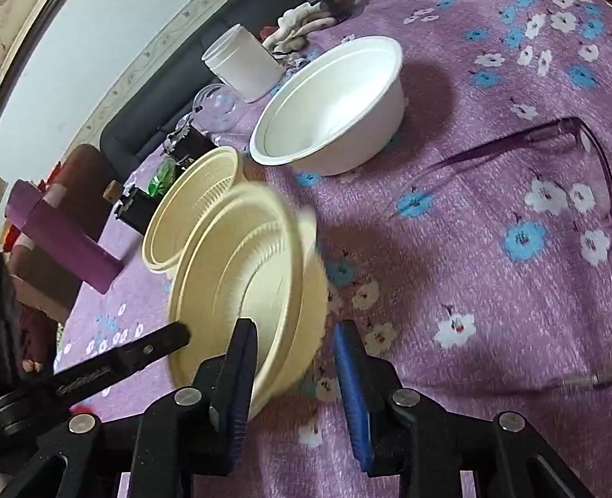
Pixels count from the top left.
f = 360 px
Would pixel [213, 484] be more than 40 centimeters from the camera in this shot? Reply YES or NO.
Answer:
NO.
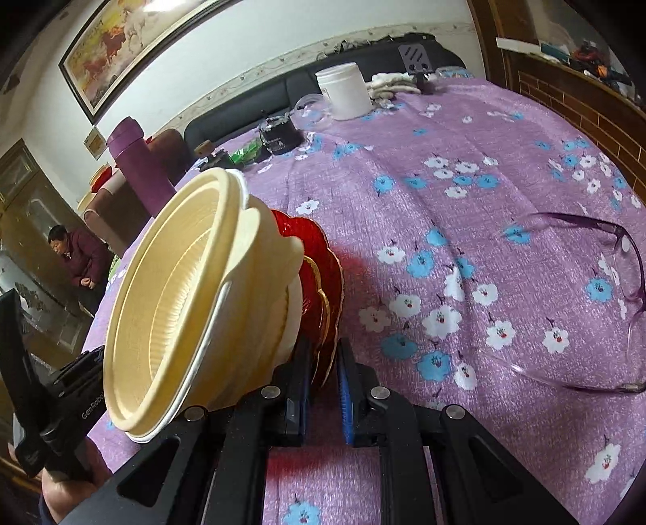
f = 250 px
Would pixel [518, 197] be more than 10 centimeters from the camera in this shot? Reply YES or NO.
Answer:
YES.
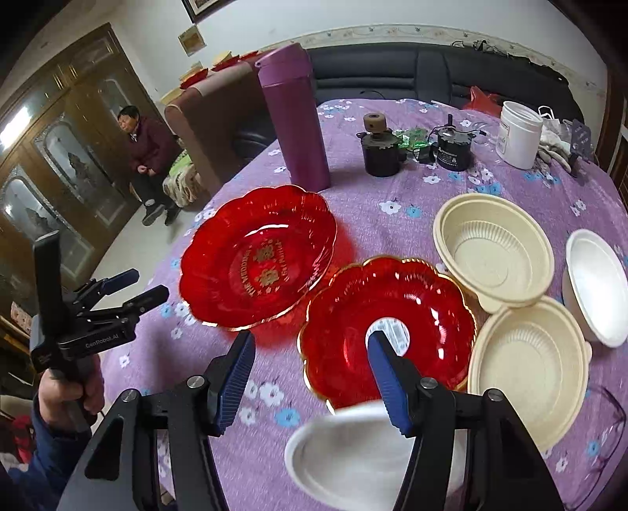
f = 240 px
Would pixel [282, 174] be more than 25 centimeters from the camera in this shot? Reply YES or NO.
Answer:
YES.
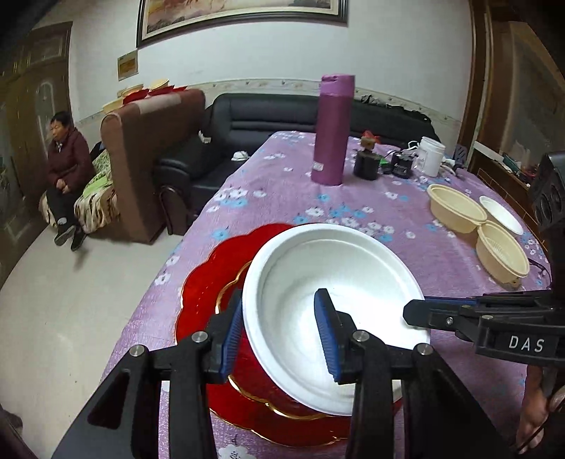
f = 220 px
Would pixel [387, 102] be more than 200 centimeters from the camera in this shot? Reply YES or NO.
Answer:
NO.
